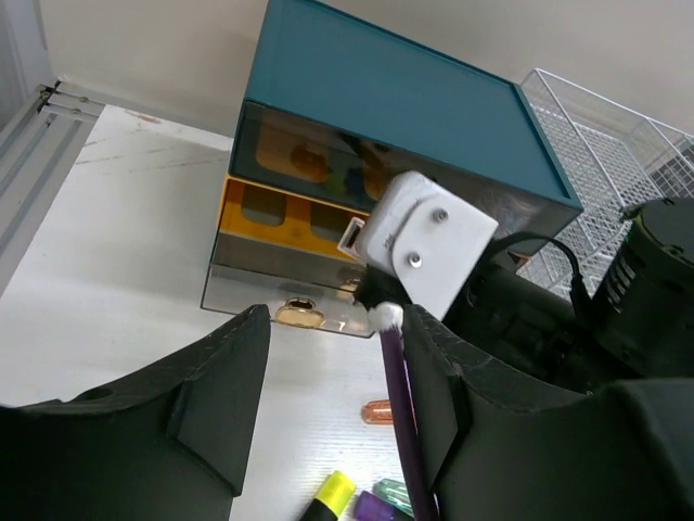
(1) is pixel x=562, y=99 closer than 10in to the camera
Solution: no
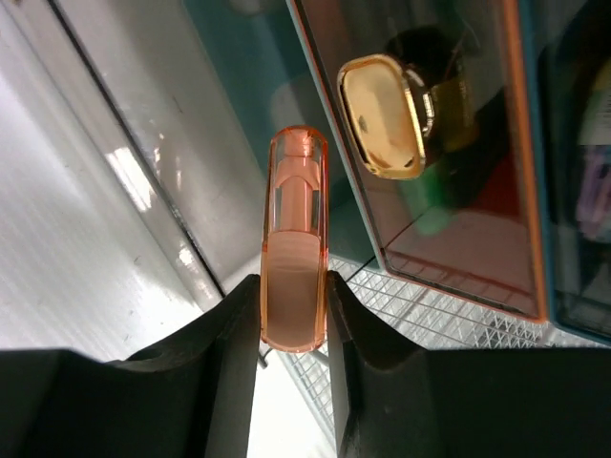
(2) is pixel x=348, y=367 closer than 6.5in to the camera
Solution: yes
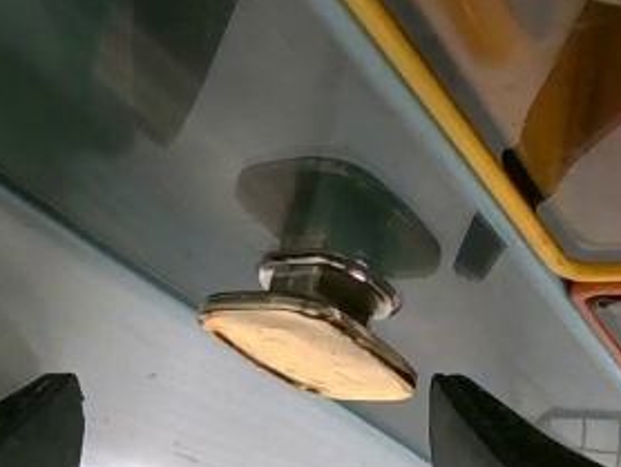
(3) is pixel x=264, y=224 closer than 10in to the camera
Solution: yes
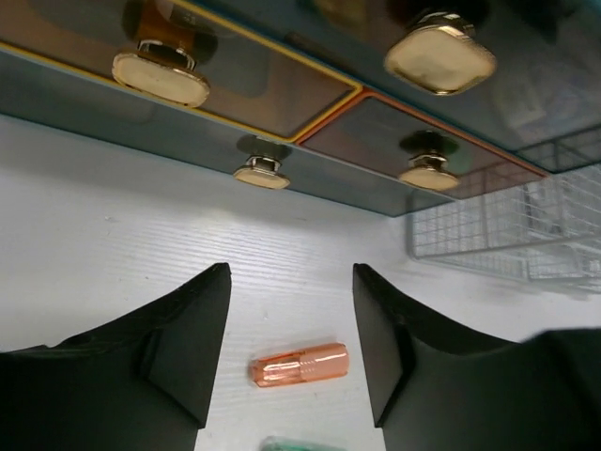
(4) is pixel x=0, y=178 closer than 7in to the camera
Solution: no
